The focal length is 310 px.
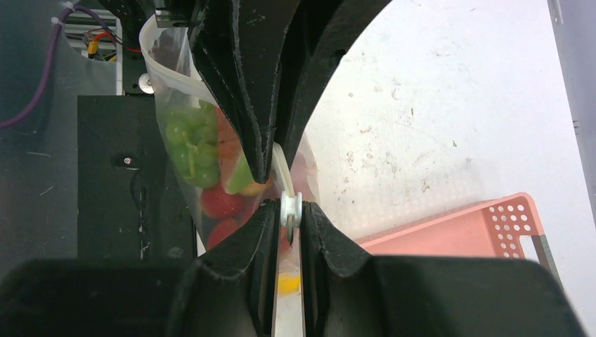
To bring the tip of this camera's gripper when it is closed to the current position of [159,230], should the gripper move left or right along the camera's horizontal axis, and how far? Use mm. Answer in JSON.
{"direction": "left", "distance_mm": 169}

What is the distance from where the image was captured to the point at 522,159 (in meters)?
0.542

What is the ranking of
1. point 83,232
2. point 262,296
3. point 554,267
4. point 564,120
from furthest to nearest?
point 564,120 > point 554,267 > point 83,232 > point 262,296

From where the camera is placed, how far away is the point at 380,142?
479mm

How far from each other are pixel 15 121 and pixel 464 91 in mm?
663

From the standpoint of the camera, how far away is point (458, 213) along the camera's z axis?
398 millimetres

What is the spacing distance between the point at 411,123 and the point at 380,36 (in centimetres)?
15.6

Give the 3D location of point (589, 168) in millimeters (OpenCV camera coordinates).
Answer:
(569, 0, 585)

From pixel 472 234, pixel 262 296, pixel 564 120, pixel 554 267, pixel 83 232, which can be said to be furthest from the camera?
pixel 564 120

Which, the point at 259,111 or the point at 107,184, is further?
the point at 107,184

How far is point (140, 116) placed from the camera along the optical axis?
394mm

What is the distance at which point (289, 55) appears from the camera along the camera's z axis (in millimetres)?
123

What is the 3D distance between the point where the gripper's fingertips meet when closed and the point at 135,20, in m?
0.317

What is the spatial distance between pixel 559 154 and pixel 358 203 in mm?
425

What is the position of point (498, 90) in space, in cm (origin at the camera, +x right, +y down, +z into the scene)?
(37.2, -14.3, 55.4)

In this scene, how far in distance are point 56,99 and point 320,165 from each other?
353 millimetres

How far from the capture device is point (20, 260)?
0.345 m

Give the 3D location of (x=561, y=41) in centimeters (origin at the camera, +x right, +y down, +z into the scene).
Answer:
(54.8, -26.1, 62.2)

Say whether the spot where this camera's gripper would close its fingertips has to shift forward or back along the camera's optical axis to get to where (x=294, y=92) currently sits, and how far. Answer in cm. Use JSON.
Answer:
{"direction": "back", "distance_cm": 1.9}

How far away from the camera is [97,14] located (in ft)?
1.307

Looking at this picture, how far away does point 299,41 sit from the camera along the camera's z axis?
0.116 meters

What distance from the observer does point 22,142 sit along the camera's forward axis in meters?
0.363

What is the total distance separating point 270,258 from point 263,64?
69 mm

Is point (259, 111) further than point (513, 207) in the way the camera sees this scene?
No

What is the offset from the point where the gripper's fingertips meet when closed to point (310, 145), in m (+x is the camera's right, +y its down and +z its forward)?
(0.024, -0.051, 0.303)

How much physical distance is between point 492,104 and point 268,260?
59.4 cm
